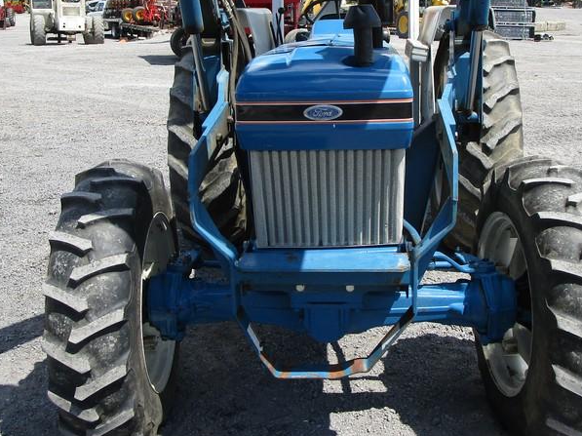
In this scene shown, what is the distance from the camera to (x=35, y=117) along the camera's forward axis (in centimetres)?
1122

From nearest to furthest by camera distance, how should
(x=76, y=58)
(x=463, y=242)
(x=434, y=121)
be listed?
(x=434, y=121) < (x=463, y=242) < (x=76, y=58)

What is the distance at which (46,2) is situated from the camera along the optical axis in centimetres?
2896

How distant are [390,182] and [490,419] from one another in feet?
4.05

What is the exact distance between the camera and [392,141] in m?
2.99

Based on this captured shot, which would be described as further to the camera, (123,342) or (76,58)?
(76,58)

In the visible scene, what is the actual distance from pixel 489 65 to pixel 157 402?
9.28 feet

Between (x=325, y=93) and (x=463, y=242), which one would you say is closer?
(x=325, y=93)

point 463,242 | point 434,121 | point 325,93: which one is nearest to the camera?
point 325,93

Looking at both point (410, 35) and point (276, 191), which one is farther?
point (410, 35)

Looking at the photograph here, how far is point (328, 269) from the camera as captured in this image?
300 cm

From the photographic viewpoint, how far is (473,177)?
4284mm

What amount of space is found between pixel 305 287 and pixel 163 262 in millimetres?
911

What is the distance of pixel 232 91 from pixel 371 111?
3.89 feet

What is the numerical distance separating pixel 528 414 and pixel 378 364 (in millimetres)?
1079

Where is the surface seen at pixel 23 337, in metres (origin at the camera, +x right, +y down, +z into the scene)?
(-1.53, 0.68, 4.37)

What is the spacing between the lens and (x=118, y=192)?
3243 millimetres

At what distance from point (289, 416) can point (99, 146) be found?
20.1 ft

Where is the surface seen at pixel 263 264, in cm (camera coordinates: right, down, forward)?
(-11, 19, 306)

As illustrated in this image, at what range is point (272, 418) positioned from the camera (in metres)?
3.52

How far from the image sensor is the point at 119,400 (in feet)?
9.82

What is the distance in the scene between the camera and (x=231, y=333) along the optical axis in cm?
437

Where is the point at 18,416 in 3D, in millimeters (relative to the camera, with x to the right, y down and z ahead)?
(-1276, 927, 3603)
